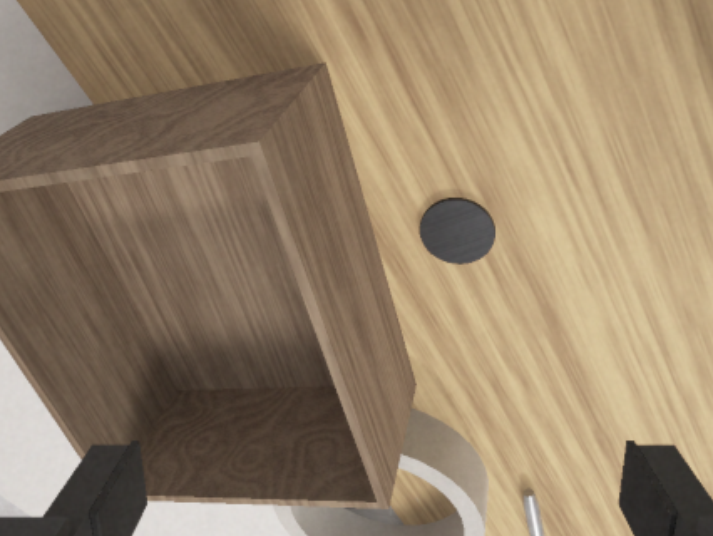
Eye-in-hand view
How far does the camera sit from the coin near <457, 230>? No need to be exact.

About 22 cm.

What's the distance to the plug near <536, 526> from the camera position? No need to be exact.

About 29 cm.

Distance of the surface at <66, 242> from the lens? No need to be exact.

About 24 cm.

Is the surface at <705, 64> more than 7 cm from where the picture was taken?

Yes.

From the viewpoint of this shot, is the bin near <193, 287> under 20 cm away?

No.

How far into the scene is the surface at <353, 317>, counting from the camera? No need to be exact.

About 21 cm.

